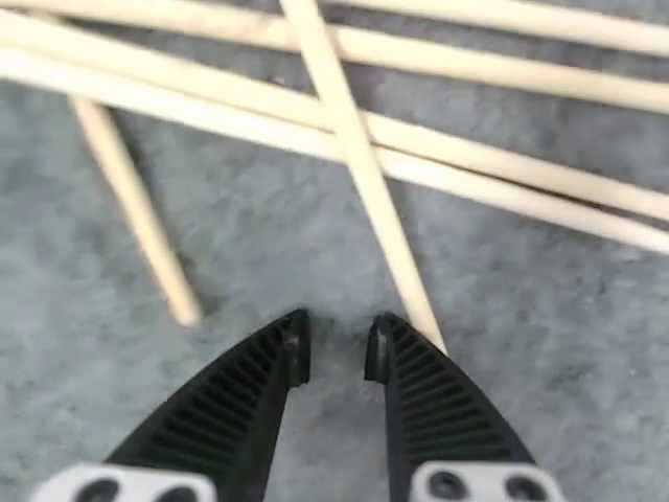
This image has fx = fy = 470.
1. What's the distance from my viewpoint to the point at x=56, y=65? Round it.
9 cm.
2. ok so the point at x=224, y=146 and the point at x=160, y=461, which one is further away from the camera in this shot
The point at x=224, y=146.
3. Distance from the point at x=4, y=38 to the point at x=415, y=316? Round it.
10 cm.
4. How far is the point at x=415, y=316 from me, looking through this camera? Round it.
12 cm.
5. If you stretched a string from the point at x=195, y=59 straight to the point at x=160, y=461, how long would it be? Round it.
7 cm.
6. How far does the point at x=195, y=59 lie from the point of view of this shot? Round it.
9 cm.
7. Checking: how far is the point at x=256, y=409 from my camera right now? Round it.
9 cm.
